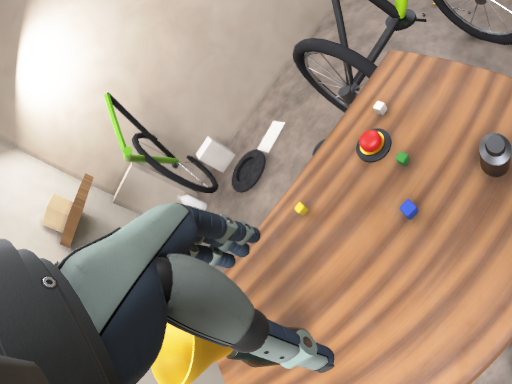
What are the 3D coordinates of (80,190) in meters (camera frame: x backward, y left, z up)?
(-1.509, 1.236, 0.011)

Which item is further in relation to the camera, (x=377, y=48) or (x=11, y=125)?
(x=11, y=125)

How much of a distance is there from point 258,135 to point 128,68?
4.451 ft

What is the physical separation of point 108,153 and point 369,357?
100.52 inches

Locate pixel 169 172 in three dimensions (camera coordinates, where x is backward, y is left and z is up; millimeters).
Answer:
(-1757, 619, 140)

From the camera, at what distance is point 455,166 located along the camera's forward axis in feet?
0.936

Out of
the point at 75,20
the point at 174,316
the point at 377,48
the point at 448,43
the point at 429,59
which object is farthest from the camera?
the point at 75,20

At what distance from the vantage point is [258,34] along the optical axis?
219.9 centimetres

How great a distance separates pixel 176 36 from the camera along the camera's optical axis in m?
1.927

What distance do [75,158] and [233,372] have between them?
96.88 inches

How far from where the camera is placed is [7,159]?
4.915ft

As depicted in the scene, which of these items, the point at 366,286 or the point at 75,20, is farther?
the point at 75,20

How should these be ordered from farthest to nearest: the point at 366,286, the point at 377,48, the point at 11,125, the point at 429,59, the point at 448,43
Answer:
1. the point at 11,125
2. the point at 448,43
3. the point at 377,48
4. the point at 429,59
5. the point at 366,286

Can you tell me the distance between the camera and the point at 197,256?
16.3cm

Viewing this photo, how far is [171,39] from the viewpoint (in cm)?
192.4

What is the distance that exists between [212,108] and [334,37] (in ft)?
4.580

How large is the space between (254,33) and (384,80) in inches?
86.88

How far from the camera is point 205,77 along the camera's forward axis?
7.315ft

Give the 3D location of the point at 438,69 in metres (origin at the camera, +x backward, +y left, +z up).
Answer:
(-0.348, -0.335, 0.225)

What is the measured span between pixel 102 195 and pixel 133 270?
2.657 m

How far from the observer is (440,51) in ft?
3.814

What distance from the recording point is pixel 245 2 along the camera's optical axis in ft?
6.501

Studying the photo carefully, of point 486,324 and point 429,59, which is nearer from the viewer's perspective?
point 486,324
